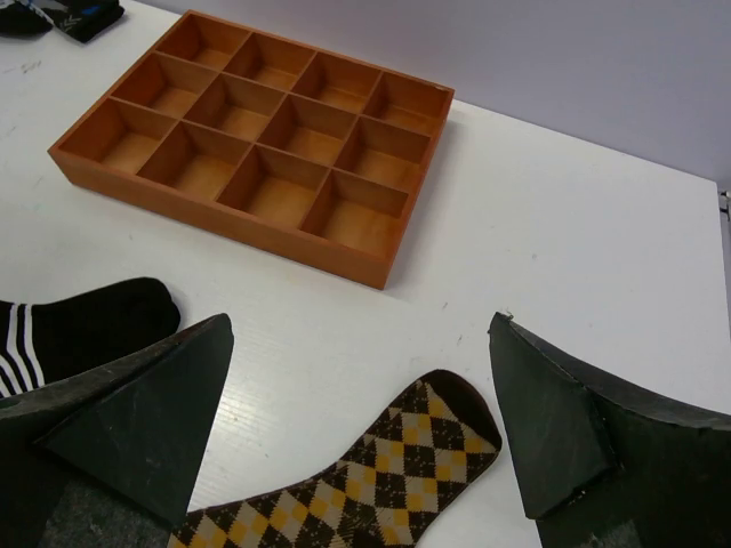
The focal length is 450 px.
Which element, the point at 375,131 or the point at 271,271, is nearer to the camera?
the point at 271,271

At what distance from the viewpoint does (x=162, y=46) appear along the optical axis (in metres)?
0.520

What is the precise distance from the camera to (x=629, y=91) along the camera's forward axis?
0.510 metres

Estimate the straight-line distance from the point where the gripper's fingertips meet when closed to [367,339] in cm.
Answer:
26.9

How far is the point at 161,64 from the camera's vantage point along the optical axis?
1.693 feet

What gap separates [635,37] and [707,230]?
23.8 cm

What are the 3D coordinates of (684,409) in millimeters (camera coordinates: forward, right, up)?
(77, 54, -24)

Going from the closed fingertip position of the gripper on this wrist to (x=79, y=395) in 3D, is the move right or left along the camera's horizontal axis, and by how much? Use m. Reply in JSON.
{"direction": "left", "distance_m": 0.050}

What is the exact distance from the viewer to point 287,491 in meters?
0.339

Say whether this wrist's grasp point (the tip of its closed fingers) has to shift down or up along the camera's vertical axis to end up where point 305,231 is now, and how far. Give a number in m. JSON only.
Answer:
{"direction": "up", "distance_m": 0.057}

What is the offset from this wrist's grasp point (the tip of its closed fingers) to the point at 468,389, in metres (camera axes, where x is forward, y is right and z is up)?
(0.229, 0.084, -0.081)

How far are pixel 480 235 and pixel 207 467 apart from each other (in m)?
0.340

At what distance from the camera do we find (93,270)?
1.378ft

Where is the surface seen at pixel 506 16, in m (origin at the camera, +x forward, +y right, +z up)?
(0.484, 0.143, 0.278)

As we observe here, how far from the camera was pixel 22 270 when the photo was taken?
1.355 feet

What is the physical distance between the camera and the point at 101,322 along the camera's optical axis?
0.388m

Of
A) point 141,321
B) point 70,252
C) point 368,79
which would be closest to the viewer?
point 141,321

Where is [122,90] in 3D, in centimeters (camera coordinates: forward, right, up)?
(48.2, -27.4, 19.7)

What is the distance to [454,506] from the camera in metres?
0.353

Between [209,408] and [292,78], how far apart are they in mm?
523

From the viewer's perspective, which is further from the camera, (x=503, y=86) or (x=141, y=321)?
(x=503, y=86)

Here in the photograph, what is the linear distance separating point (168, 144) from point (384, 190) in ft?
0.736

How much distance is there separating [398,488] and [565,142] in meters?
0.463

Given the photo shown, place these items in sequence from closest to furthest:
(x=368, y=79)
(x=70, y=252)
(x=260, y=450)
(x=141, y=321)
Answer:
(x=260, y=450) < (x=141, y=321) < (x=70, y=252) < (x=368, y=79)

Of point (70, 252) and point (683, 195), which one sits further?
point (683, 195)

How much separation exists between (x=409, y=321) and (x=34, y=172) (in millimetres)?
420

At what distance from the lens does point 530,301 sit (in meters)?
0.452
